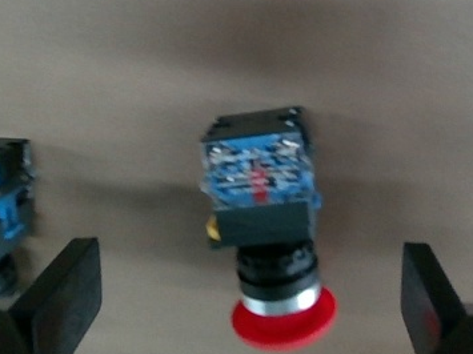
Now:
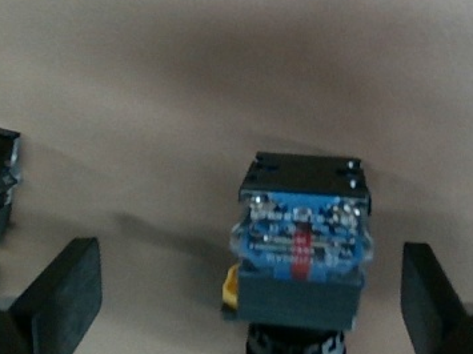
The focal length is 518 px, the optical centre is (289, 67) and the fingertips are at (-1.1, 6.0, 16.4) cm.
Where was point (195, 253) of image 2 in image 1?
[186, 209]
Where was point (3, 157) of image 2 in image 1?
[18, 160]
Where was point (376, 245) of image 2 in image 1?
[317, 168]
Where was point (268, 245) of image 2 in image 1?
[231, 182]
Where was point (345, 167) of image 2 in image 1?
[288, 113]
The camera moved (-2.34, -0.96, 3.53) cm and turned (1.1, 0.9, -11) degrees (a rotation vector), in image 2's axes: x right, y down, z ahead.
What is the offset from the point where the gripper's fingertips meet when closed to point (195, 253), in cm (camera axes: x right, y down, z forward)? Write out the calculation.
Same point in image 1: (186, 209)
Lens distortion: small
Corrected for the turn = (186, 209) rotated by (-1.1, -0.9, 11) degrees = (151, 197)
Shift in y = 197 − 253 = -56 px
Pixels from centre = 197 − 67 = 130 px
Depth = (focal length × move down − pixels from centre × move ahead) / shift = (518 × (-0.96) − 130 × 3.53) / (-56) = (-497.28 − 458.9) / (-56) = -956.18 / (-56) = 17.1 cm
Right of the camera = (x − centre x) × depth / focal length = (195 − 289) × 17.1 / 518 = -3.1 cm
Down from the camera = (y − centre y) × depth / focal length = (253 − 67) × 17.1 / 518 = 6.1 cm
Offset = (right, down, depth) − fingertips = (-3.1, 6.1, 17.1) − (-1.1, 6.0, 16.4) = (-2.0, 0.1, 0.7) cm
Between the fingers? maybe
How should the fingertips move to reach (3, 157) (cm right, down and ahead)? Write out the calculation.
Same point in image 1: (18, 160)
Lens distortion: small
Corrected for the turn = (18, 160) rotated by (-1.1, -0.9, 11) degrees = (-7, 116)
Shift in y = 116 − 157 = -41 px
Pixels from centre = 116 − 67 = 49 px
Depth = (focal length × move down − pixels from centre × move ahead) / shift = (518 × (-0.96) − 49 × 3.53) / (-41) = (-497.28 − 172.97) / (-41) = -670.25 / (-41) = 16.3 cm
Right of the camera = (x − centre x) × depth / focal length = (3 − 289) × 16.3 / 518 = -9.0 cm
Down from the camera = (y − centre y) × depth / focal length = (157 − 67) × 16.3 / 518 = 2.8 cm
Offset = (right, down, depth) − fingertips = (-9.0, 2.8, 16.3) − (-1.1, 6.0, 16.4) = (-7.9, -3.2, -0.1) cm
Between the fingers? no
